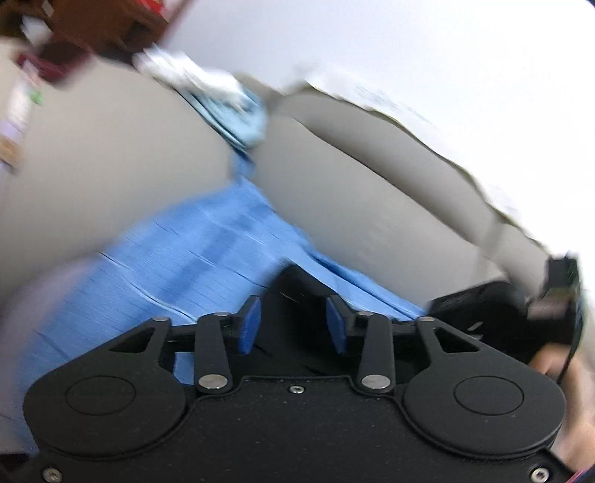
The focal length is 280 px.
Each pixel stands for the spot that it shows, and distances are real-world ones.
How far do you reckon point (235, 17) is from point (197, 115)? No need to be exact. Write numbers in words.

sixty-nine centimetres

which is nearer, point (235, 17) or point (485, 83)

point (485, 83)

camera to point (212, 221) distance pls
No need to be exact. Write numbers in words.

forty-one centimetres

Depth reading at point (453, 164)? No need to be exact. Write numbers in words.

sixty-two centimetres

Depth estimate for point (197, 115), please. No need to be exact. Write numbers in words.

forty-five centimetres

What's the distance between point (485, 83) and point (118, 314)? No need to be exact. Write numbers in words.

one hundred centimetres

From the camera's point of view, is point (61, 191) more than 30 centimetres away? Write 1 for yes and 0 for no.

0

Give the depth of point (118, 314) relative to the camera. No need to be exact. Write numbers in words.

eighteen centimetres

